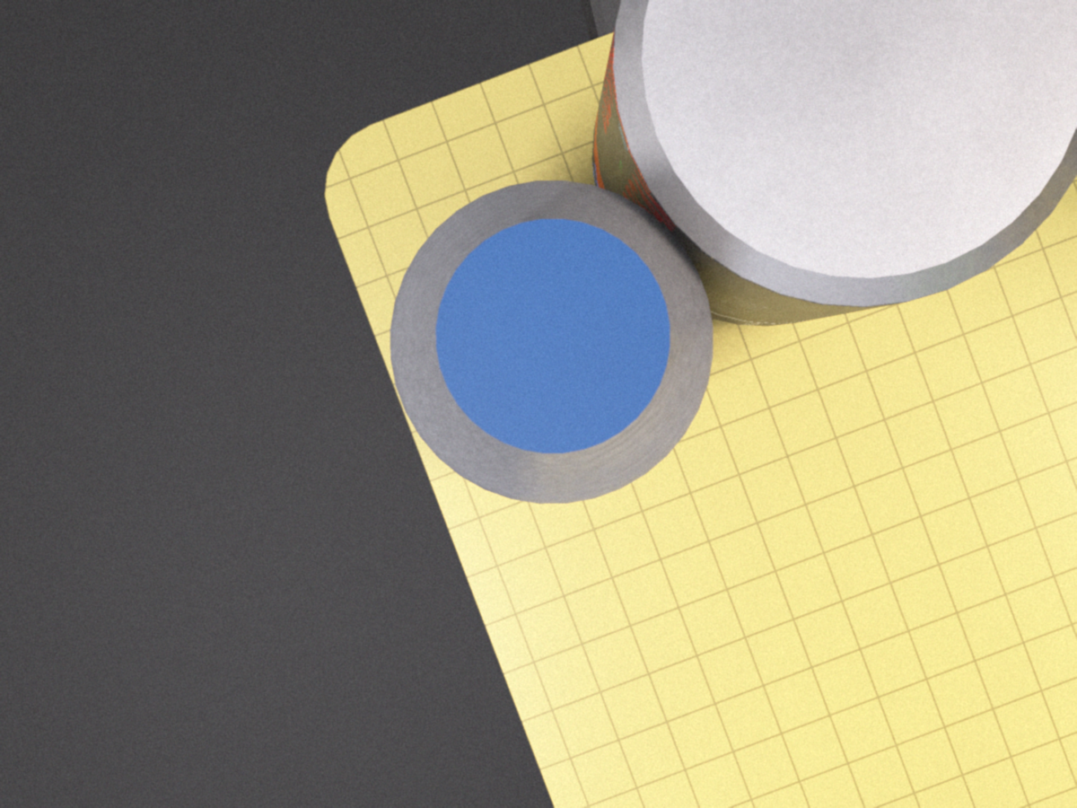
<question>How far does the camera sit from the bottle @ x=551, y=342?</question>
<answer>Approximately 19.3 centimeters.</answer>
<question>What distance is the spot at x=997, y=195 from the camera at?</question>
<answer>Somewhere near 22.3 centimeters.</answer>
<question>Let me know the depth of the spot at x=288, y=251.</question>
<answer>Depth: 115.3 centimeters.</answer>
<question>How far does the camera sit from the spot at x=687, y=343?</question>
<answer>Looks like 22.4 centimeters.</answer>
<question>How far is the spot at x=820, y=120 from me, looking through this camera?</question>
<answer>22.3 centimeters from the camera.</answer>
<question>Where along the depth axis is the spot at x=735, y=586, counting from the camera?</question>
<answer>The spot at x=735, y=586 sits about 33.5 centimeters away.</answer>
